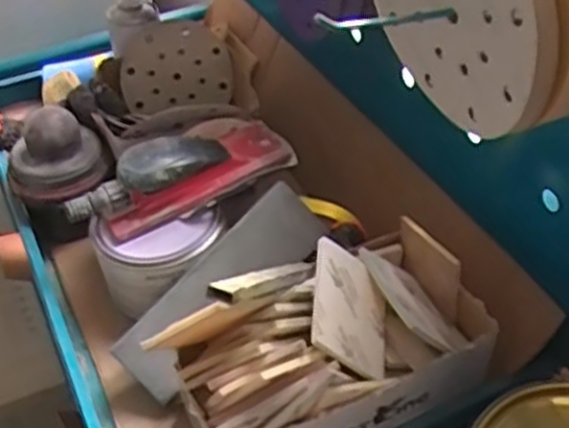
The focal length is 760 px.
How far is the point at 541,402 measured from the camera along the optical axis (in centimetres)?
50.9

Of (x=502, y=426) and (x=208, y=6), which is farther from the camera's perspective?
(x=208, y=6)

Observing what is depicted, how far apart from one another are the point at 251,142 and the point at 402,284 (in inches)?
8.66

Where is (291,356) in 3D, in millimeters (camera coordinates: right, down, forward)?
(5, 102, 555)

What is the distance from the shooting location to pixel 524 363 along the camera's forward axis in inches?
25.53

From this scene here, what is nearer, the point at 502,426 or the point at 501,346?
the point at 502,426

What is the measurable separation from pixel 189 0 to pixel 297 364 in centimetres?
68.2

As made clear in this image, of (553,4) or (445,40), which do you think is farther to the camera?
(445,40)

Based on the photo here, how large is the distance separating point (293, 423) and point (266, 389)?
35mm

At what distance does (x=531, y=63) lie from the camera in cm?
38.3

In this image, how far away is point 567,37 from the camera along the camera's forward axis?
1.223 ft

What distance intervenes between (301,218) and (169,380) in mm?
192

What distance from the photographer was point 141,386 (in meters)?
0.70

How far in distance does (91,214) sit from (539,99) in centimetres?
44.5

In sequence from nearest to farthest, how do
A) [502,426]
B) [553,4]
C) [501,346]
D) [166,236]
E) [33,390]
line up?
[553,4] → [502,426] → [501,346] → [166,236] → [33,390]

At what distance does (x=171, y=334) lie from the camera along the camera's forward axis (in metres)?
0.56

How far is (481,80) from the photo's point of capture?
0.43 meters

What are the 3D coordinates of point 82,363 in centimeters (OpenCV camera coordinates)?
(-19.2, 14.1, 71.8)

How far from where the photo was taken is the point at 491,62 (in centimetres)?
41.6

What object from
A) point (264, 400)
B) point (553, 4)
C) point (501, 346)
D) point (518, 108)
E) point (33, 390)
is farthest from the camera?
point (33, 390)

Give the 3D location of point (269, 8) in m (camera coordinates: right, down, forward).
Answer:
(-0.022, -0.300, 1.092)

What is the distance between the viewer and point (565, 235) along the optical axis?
0.71m

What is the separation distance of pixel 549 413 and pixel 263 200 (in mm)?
313
